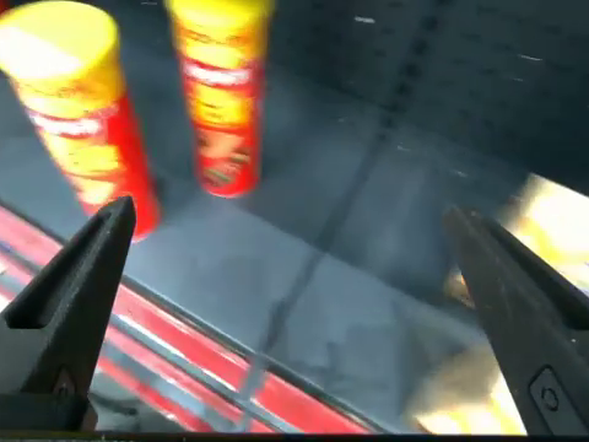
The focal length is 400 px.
> camera distance: the point at (588,125) less than the point at (231,38)?
Nope
> Measured from the camera, is the point at (356,334) farther than the point at (354,158)?
Nope
> I need the actual distance from the point at (6,161) to the point at (231,38), not the on-screen one.
13.2 inches
> Estimate, in the real 3D scene, the distance from the point at (588,125) to the point at (384,290).
10.0 inches
> In this photo, does the point at (568,117) lie less than 28 inches from the point the shot was taken from?
Yep
> Please report the distance between the lens and the point at (384,290).
16.3 inches
> Is the point at (6,161) more distant from the camera than 8 inches?
Yep
> So how far is the point at (356,334) from the point at (354,158)?
8.8 inches
